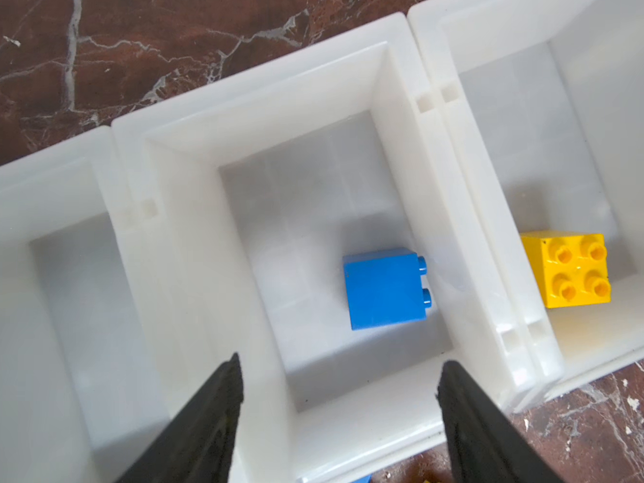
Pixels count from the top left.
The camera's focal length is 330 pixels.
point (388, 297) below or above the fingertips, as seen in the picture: Above.
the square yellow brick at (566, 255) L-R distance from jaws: Right 11 centimetres.
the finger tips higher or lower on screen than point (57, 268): Lower.
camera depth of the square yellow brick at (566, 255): 16 centimetres.
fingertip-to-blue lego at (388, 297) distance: 8 centimetres.
